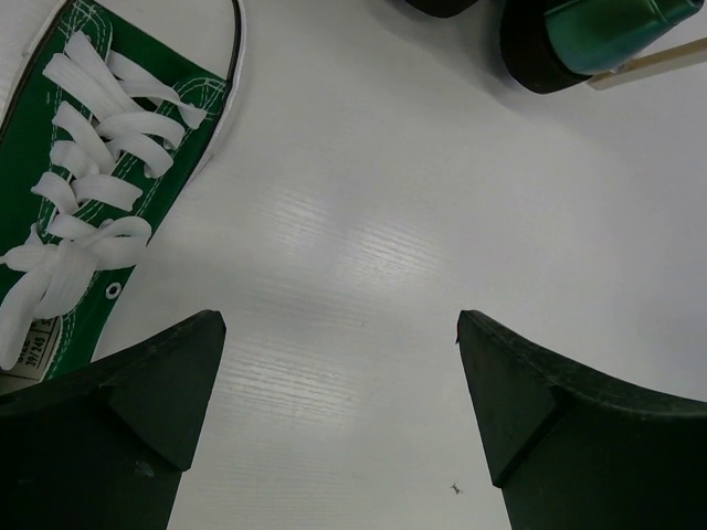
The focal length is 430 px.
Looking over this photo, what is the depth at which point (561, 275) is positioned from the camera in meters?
0.40

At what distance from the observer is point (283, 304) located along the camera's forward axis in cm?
28.6

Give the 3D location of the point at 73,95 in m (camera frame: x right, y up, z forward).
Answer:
(-0.115, 0.072, 0.174)

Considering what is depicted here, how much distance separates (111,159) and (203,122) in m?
0.05

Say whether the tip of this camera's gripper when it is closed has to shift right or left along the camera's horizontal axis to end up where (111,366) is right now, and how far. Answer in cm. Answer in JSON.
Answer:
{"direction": "left", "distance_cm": 4.8}

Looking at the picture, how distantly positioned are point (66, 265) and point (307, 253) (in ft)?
0.52

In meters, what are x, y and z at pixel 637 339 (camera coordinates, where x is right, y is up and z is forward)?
(0.303, -0.074, 0.462)

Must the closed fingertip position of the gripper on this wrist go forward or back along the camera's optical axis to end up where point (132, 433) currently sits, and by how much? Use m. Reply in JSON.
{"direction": "back", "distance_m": 0.059}

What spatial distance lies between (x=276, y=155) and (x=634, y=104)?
357 millimetres

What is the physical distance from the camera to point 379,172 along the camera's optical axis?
11.98 inches

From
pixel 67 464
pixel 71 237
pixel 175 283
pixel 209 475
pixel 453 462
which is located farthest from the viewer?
pixel 453 462

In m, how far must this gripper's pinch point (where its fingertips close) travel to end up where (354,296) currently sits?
0.16

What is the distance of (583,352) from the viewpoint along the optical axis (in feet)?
1.40

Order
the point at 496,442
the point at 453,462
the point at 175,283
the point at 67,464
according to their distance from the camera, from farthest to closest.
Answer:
the point at 453,462, the point at 175,283, the point at 496,442, the point at 67,464

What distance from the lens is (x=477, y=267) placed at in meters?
0.35

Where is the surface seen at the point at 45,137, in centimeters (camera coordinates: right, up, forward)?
(-13.8, 5.9, 19.0)

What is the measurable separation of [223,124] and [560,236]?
30.2 cm

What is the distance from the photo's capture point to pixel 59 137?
0.601ft

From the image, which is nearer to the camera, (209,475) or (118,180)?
(118,180)

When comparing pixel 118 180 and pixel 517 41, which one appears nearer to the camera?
pixel 118 180

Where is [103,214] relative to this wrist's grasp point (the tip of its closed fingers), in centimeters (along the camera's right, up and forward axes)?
(-9.6, 3.9, 2.3)

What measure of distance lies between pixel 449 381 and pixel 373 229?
145 millimetres

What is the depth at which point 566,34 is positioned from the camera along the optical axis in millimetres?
261

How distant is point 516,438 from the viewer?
3.92 inches

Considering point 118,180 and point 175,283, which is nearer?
point 118,180

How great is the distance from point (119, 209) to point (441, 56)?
0.25 metres

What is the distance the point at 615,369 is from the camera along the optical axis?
1.483ft
